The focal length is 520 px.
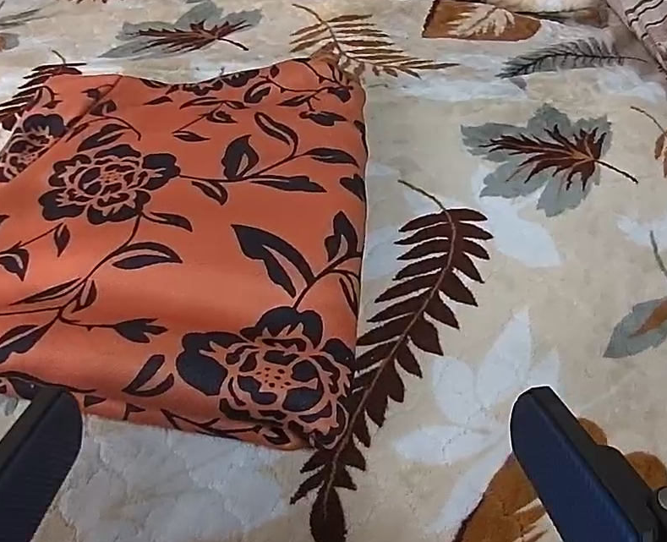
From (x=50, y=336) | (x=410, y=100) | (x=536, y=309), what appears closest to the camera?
(x=50, y=336)

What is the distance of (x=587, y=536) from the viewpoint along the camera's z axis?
2.97 inches

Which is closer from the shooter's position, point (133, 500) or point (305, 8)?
point (133, 500)

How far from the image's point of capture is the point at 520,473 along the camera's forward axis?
0.726 feet

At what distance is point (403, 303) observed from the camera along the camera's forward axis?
0.280 m

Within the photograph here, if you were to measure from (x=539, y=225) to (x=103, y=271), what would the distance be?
0.877 ft

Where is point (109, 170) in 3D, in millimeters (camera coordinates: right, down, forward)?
(-126, -56, 271)

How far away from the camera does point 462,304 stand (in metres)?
0.282

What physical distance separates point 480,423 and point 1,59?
51.3 centimetres

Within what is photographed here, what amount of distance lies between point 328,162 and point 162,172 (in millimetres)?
93

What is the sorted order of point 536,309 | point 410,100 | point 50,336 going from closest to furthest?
point 50,336 → point 536,309 → point 410,100

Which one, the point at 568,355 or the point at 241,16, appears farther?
the point at 241,16

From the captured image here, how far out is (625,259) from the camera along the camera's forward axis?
31.5 cm

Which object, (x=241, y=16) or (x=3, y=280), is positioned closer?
(x=3, y=280)

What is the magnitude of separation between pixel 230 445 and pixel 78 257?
0.372ft

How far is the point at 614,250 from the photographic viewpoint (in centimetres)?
31.9

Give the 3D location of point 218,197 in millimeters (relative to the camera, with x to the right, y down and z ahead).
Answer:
(-59, -38, 263)

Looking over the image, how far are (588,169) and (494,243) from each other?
0.432ft

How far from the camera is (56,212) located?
0.804 feet

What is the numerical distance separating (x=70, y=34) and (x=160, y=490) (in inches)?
17.89

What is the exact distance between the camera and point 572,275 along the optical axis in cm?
30.3

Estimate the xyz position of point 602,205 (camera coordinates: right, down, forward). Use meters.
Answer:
(0.200, -0.044, 0.347)

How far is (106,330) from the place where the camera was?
0.203 meters
